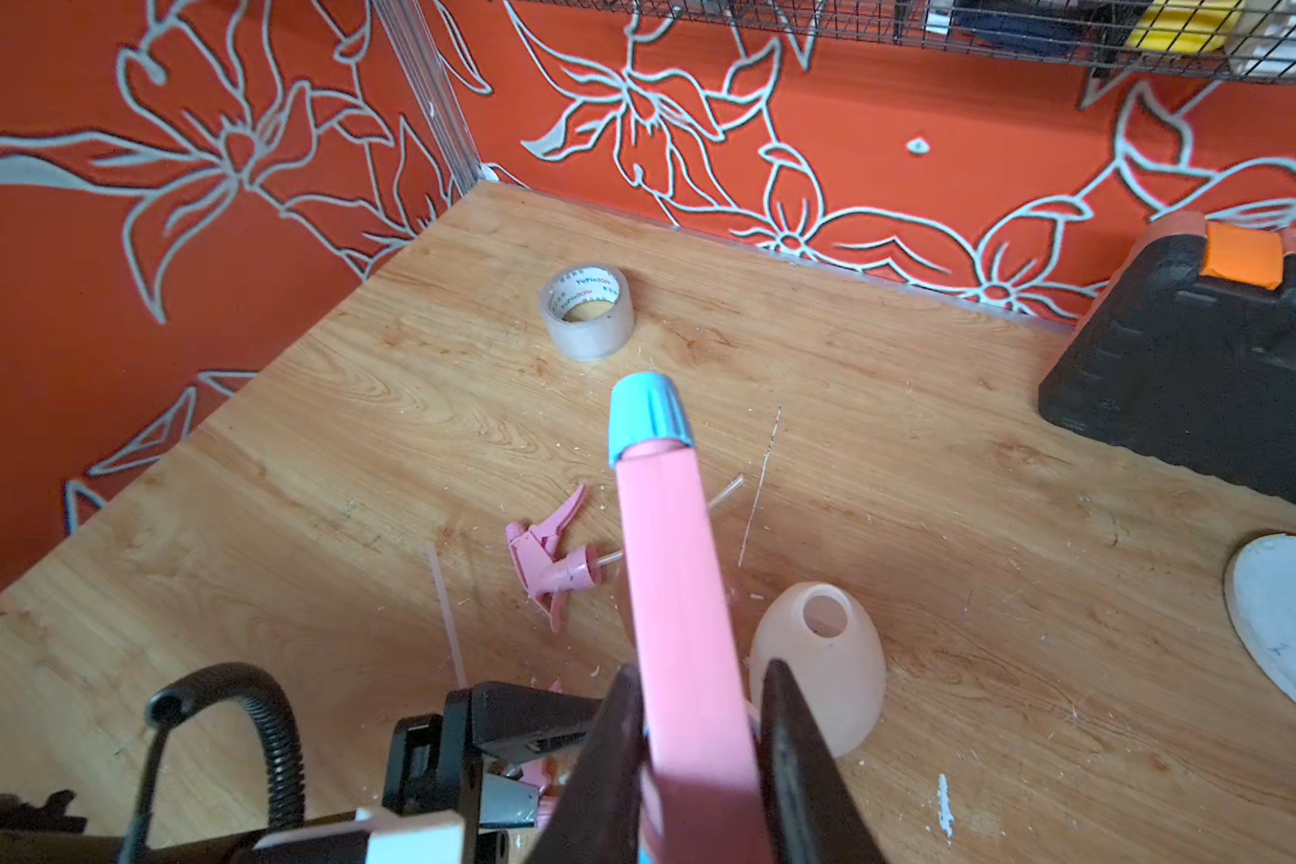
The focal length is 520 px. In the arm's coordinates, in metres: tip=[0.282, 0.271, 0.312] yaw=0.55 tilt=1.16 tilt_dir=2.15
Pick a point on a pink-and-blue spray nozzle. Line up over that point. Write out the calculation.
Pink-and-blue spray nozzle: pixel (671, 552)
Going straight down, the gripper lands at: (709, 691)
Error right in the image ≈ -0.004 m
Error up in the image ≈ 0.016 m
Image right, in the arm's axes = (cos(yaw), sin(yaw)) = (cos(0.55), sin(0.55)) = (0.853, 0.523)
Image up, in the arm's axes = (-sin(yaw), cos(yaw)) = (-0.523, 0.853)
Move = error right * image right + error up * image up = -0.004 * (0.853, 0.523) + 0.016 * (-0.523, 0.853) = (-0.012, 0.012) m
New position = tip + move = (0.282, 0.271) + (-0.012, 0.012) = (0.270, 0.283) m
Length of the move = sqrt((-0.012)^2 + 0.012^2) = 0.017 m
Lined up to begin with (within 0.02 m)? 0.017 < 0.02, so yes
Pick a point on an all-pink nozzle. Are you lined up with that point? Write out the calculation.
All-pink nozzle: pixel (545, 561)
Going straight down, the gripper lands at: (709, 691)
Error right in the image ≈ -0.150 m
Error up in the image ≈ 0.144 m
Image right, in the arm's axes = (cos(yaw), sin(yaw)) = (cos(0.55), sin(0.55)) = (0.853, 0.523)
Image up, in the arm's axes = (-sin(yaw), cos(yaw)) = (-0.523, 0.853)
Move = error right * image right + error up * image up = -0.150 * (0.853, 0.523) + 0.144 * (-0.523, 0.853) = (-0.203, 0.044) m
New position = tip + move = (0.282, 0.271) + (-0.203, 0.044) = (0.079, 0.315) m
Length of the move = sqrt((-0.203)^2 + 0.044^2) = 0.208 m
Lined up (within 0.02 m)? 0.208 >= 0.02, so no
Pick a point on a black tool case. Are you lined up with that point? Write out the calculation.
Black tool case: pixel (1269, 391)
Going straight down, the gripper lands at: (709, 691)
Error right in the image ≈ 0.347 m
Error up in the image ≈ 0.194 m
Image right, in the arm's axes = (cos(yaw), sin(yaw)) = (cos(0.55), sin(0.55)) = (0.853, 0.523)
Image up, in the arm's axes = (-sin(yaw), cos(yaw)) = (-0.523, 0.853)
Move = error right * image right + error up * image up = 0.347 * (0.853, 0.523) + 0.194 * (-0.523, 0.853) = (0.195, 0.347) m
New position = tip + move = (0.282, 0.271) + (0.195, 0.347) = (0.477, 0.618) m
Length of the move = sqrt(0.195^2 + 0.347^2) = 0.398 m
Lined up (within 0.02 m)? 0.398 >= 0.02, so no
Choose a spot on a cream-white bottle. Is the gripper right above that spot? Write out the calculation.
Cream-white bottle: pixel (821, 658)
Going straight down, the gripper lands at: (709, 691)
Error right in the image ≈ 0.041 m
Error up in the image ≈ 0.046 m
Image right, in the arm's axes = (cos(yaw), sin(yaw)) = (cos(0.55), sin(0.55)) = (0.853, 0.523)
Image up, in the arm's axes = (-sin(yaw), cos(yaw)) = (-0.523, 0.853)
Move = error right * image right + error up * image up = 0.041 * (0.853, 0.523) + 0.046 * (-0.523, 0.853) = (0.011, 0.061) m
New position = tip + move = (0.282, 0.271) + (0.011, 0.061) = (0.293, 0.332) m
Length of the move = sqrt(0.011^2 + 0.061^2) = 0.062 m
Lined up (within 0.02 m)? 0.062 >= 0.02, so no
